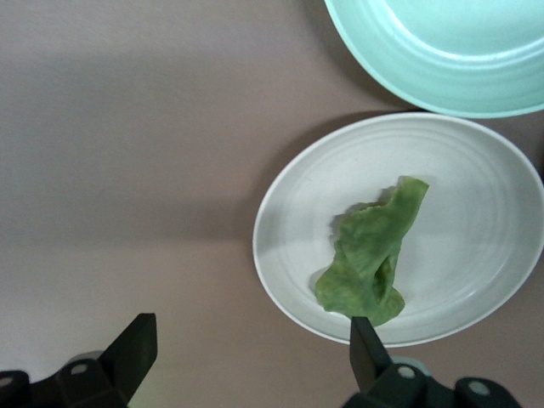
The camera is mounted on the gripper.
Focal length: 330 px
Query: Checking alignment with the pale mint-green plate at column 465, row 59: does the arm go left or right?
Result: Right
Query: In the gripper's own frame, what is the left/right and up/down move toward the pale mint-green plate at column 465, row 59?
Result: 11.7 centimeters right, 14.3 centimeters up
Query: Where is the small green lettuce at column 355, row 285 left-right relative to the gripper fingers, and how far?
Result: 6.8 centimeters right
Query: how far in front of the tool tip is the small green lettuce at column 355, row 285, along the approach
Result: Approximately 7.3 centimeters
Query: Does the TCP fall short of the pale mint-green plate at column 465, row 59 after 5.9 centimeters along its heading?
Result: No
